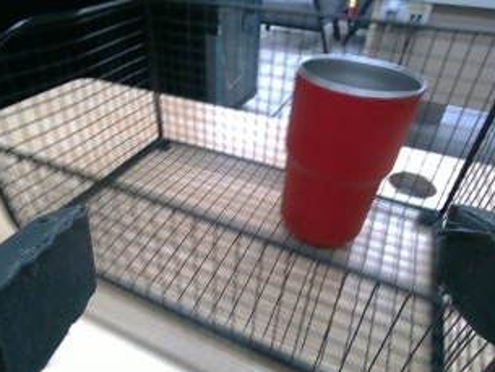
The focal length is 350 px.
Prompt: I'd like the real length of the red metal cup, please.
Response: It's 149 millimetres long.

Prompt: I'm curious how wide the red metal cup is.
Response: Something like 76 millimetres.

